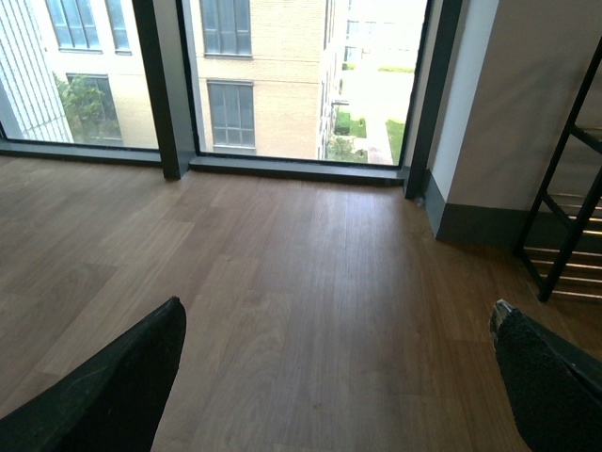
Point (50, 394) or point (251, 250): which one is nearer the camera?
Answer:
Closer: point (50, 394)
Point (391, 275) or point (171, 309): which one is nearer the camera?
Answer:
Closer: point (171, 309)
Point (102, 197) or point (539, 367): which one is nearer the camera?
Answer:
Closer: point (539, 367)
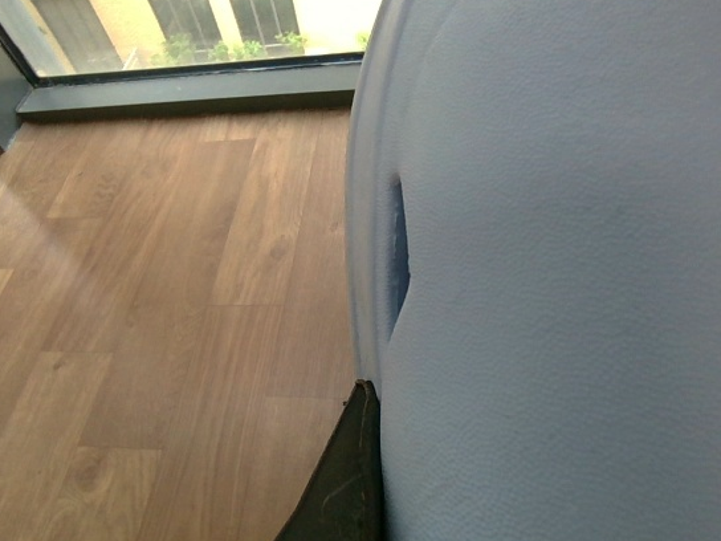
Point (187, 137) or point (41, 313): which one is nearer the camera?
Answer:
Closer: point (41, 313)
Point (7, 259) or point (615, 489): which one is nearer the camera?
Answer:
Closer: point (615, 489)
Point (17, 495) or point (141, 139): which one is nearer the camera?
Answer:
Closer: point (17, 495)
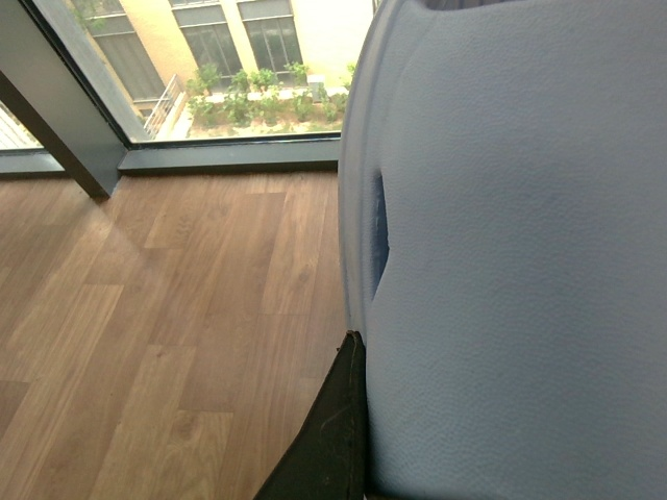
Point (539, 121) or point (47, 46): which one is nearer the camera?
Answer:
Closer: point (539, 121)
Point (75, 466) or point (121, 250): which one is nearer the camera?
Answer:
Closer: point (75, 466)
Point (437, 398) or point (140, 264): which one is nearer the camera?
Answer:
Closer: point (437, 398)
